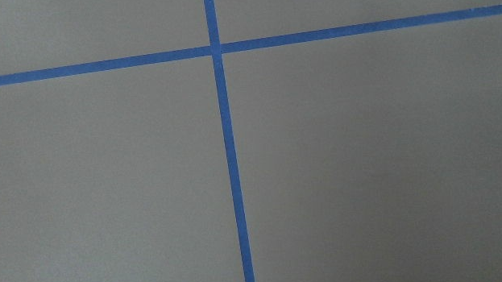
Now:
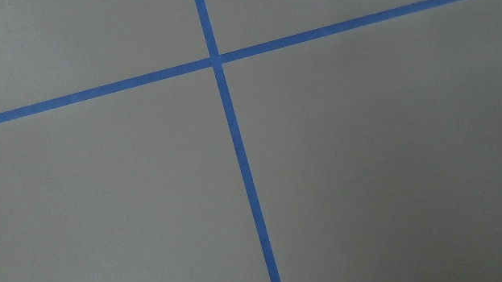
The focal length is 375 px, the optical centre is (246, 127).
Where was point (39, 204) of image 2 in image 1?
[21, 174]
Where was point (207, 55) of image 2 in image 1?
[207, 44]
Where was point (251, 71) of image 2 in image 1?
[250, 65]
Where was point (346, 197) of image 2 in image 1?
[330, 205]
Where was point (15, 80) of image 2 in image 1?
[8, 45]
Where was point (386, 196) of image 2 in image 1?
[371, 209]
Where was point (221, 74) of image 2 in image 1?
[219, 64]
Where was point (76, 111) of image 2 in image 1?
[67, 84]
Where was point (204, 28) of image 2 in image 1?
[207, 14]
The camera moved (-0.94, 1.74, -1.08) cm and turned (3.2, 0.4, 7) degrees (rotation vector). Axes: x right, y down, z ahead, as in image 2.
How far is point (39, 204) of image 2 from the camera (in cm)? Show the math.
In image 1: (21, 174)
Lens distortion: small
Corrected for the turn = (21, 174) rotated by (-3.2, -0.4, -7) degrees = (24, 223)
Shift in y = 223 − 204 = 19 px
Pixels from centre = 223 − 127 = 96 px
Depth = (focal length × move down − pixels from centre × move ahead) ÷ shift = (375 × 1.74 − 96 × (-1.08)) ÷ 19 = (652.5 − (-103.68)) ÷ 19 = 756.18 ÷ 19 = 39.8 cm
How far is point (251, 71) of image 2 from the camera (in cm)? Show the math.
In image 1: (250, 65)
Lens distortion: small
Corrected for the turn = (250, 65) rotated by (-3.2, -0.4, -7) degrees = (241, 86)
Shift in y = 86 − 71 = 15 px
Pixels from centre = 86 − 127 = -41 px
Depth = (focal length × move down − pixels from centre × move ahead) ÷ shift = (375 × 1.74 − (-41) × (-1.08)) ÷ 15 = (652.5 − 44.28) ÷ 15 = 608.22 ÷ 15 = 40.5 cm
